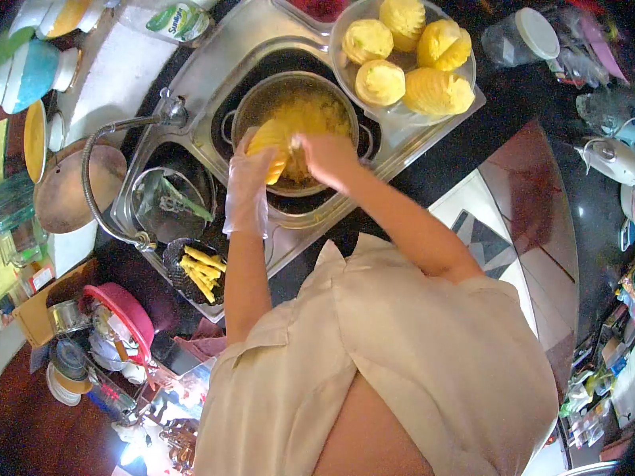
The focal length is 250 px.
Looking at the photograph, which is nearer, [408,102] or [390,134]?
[408,102]

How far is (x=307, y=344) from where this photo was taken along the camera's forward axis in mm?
226

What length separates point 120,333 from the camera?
1.770 feet

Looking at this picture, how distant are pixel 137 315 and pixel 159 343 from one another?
0.32 meters

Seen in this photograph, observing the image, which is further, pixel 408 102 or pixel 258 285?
pixel 258 285

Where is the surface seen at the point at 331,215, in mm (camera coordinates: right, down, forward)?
(28, -44, 478)

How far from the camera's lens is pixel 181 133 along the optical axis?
436mm

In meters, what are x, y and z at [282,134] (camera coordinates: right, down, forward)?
(-0.064, -0.192, 0.424)

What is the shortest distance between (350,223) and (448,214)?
0.96 metres

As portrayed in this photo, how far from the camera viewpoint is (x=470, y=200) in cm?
113.3

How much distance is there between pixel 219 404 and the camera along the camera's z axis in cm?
19.7

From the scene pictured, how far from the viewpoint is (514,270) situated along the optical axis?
120.4 cm

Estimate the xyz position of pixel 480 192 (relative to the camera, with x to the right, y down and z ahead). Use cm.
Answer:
(88.9, -25.1, 109.9)

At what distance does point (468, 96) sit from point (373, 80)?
126 mm

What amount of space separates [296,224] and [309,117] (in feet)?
0.80

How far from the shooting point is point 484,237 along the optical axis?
3.950 ft

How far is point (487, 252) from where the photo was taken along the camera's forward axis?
1227mm

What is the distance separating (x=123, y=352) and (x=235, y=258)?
0.72 m

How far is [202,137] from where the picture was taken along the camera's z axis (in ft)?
1.46

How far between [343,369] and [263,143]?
38.2cm
